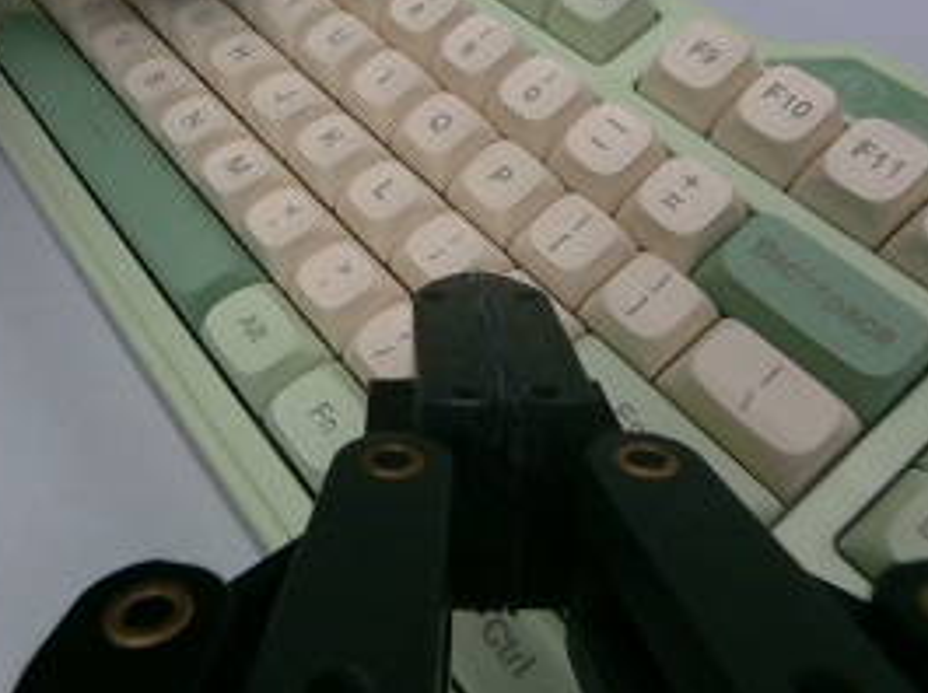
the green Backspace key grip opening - 2 centimeters
